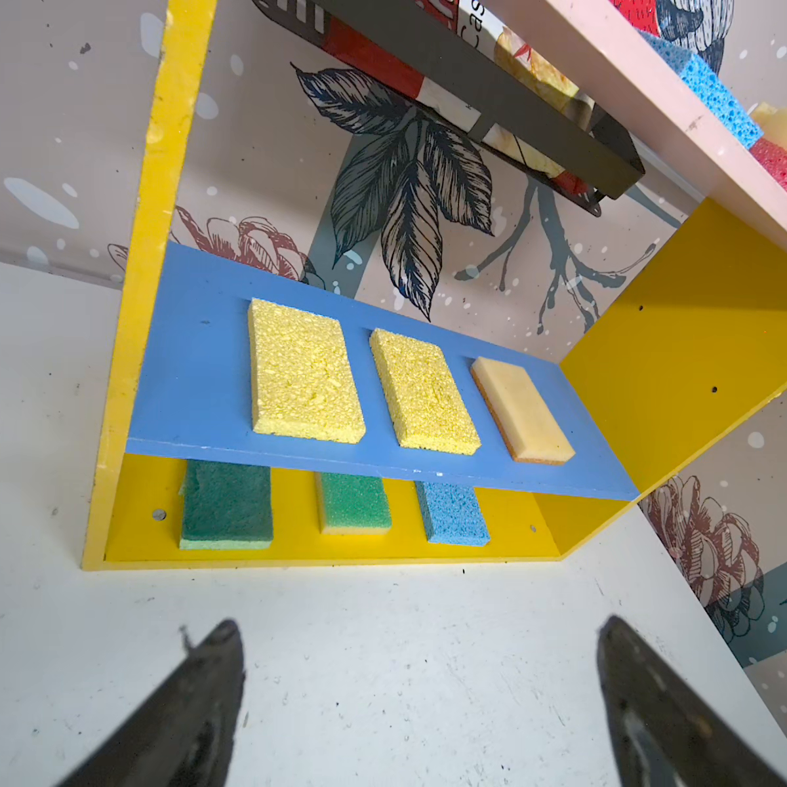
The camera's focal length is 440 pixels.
nearest to the jaws — the blue board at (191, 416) or the blue sponge at (448, 504)?
=> The blue board
